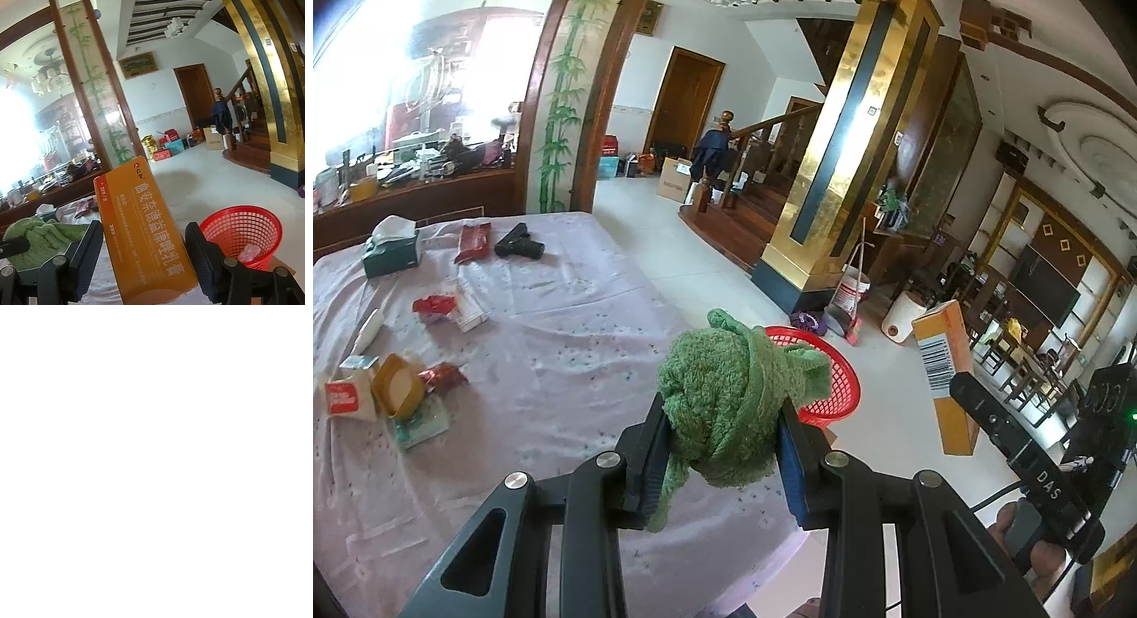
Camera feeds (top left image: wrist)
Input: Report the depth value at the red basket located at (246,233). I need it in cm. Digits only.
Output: 43.2
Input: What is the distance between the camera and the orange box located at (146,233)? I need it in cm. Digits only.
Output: 10.6
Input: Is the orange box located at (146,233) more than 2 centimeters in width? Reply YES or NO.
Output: YES.
